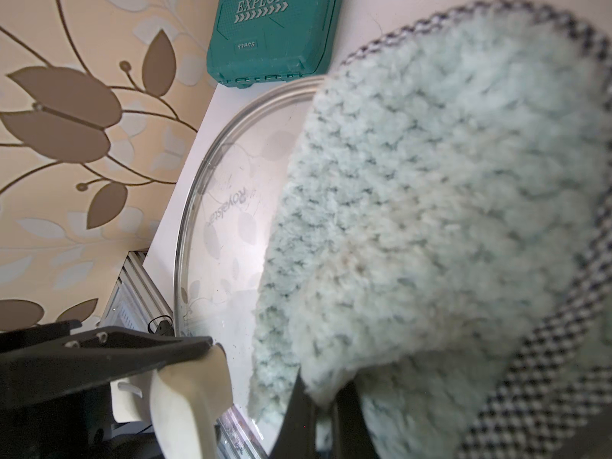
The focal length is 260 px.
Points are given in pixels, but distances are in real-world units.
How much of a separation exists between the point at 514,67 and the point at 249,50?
42.1 cm

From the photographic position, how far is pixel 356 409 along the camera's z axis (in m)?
0.068

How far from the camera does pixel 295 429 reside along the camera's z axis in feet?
0.209

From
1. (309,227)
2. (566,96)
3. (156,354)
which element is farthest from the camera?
(156,354)

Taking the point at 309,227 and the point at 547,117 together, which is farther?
the point at 309,227

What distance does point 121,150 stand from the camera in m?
0.531

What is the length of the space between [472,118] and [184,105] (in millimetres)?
614

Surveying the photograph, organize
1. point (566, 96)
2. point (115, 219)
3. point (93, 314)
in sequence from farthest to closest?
point (93, 314), point (115, 219), point (566, 96)

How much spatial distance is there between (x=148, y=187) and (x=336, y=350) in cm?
65.0

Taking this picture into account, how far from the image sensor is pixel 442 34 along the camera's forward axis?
0.070 metres

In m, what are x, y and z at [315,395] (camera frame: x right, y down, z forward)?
(0.003, 0.044, 0.074)

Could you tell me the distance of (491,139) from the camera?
0.066 m

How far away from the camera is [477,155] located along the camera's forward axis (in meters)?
0.068

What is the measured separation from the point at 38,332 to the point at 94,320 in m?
0.662

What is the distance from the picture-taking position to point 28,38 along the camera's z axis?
0.385 metres

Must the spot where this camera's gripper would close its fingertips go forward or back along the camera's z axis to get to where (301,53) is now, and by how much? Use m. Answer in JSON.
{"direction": "forward", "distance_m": 0.253}

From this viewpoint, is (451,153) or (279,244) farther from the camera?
(279,244)

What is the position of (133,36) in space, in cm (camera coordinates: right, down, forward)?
(-29.4, -30.9, 45.6)

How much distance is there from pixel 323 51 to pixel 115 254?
2.033ft

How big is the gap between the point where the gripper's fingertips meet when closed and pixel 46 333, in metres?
0.183

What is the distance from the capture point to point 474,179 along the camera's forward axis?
6.7cm

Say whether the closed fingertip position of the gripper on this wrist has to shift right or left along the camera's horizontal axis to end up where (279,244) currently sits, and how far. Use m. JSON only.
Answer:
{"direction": "left", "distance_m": 0.019}

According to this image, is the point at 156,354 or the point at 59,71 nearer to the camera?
the point at 156,354

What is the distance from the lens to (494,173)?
0.065 m

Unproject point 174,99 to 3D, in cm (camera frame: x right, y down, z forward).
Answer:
(-26.7, -25.0, 54.2)

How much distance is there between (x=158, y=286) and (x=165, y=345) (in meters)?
0.495

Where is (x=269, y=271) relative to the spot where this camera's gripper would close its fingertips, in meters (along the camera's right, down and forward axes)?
(-0.023, -0.031, 0.025)
